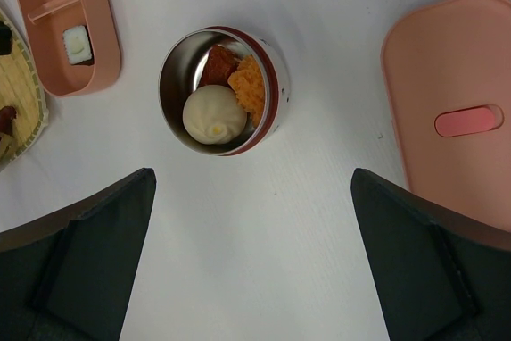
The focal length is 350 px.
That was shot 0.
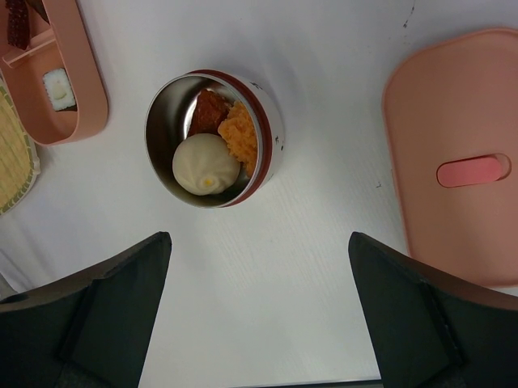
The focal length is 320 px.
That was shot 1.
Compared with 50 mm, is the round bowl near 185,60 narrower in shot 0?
No
